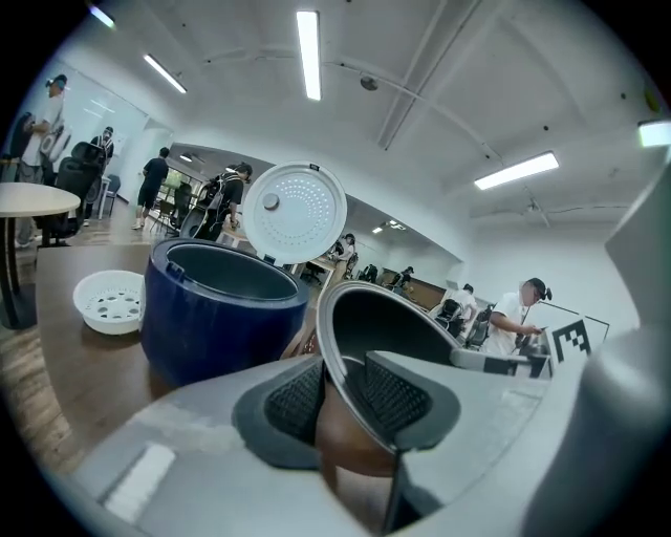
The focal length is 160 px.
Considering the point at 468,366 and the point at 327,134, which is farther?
the point at 327,134

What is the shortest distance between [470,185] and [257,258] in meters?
3.414

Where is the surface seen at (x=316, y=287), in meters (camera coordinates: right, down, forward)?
(-0.623, 0.348, 3.991)

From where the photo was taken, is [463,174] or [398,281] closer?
[463,174]

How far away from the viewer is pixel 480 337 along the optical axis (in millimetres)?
1036

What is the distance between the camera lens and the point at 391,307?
0.616 ft

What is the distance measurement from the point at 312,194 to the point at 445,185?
12.059ft

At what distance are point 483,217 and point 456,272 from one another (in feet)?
4.366

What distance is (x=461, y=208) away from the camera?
282.3cm

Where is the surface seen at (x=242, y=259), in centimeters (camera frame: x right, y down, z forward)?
(-22.3, -3.4, 32.8)

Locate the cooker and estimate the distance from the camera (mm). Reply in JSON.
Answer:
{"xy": [216, 306], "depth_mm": 133}

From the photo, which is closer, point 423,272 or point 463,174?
point 463,174

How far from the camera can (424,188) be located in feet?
9.088

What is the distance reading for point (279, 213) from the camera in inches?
14.74

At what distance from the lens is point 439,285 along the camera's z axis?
356.6cm

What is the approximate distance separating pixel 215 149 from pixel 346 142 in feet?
9.879

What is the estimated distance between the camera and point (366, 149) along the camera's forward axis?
2.620 meters

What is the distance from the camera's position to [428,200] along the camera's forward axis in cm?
281.2
